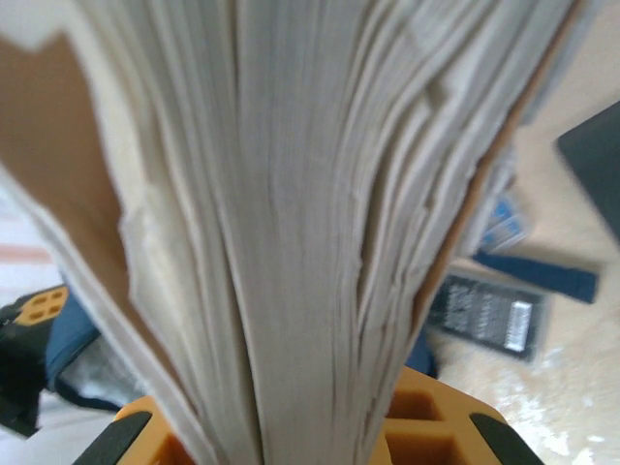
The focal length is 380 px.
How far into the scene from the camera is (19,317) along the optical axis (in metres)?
0.27

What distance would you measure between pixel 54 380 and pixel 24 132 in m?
0.25

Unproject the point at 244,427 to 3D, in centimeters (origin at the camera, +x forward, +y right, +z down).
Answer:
(5.8, -1.0, 3.0)

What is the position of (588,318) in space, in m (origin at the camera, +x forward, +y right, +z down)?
(0.249, 0.184, 0.058)

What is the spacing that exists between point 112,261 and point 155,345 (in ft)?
0.04

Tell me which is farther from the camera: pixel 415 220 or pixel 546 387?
pixel 546 387

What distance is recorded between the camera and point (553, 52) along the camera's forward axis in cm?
5.5

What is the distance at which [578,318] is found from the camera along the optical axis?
0.831 ft

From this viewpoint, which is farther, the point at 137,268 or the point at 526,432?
the point at 526,432

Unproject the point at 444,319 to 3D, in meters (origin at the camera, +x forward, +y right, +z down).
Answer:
(0.324, 0.114, 0.075)

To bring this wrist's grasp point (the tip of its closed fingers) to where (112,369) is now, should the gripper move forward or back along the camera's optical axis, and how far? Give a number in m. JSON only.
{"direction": "forward", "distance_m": 0.173}

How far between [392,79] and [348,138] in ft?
0.03

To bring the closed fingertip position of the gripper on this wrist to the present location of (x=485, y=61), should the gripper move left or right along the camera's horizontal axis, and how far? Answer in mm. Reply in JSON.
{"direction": "right", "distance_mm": 24}

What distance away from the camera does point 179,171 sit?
0.05 metres

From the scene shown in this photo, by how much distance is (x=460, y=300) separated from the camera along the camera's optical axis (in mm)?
315

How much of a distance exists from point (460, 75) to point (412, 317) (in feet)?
0.12

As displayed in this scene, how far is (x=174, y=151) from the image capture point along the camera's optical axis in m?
0.05

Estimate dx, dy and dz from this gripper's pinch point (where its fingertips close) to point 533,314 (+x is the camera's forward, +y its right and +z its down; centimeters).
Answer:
(18.0, 16.0, 2.5)

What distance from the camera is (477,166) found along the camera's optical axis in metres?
0.06

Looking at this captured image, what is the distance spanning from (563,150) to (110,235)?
0.954 feet

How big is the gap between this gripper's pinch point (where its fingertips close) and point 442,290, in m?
0.26

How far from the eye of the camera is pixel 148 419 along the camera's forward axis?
6.1 centimetres

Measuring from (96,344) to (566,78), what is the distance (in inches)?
14.97

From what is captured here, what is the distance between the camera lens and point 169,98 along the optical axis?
0.05 meters

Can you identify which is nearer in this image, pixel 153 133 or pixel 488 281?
pixel 153 133
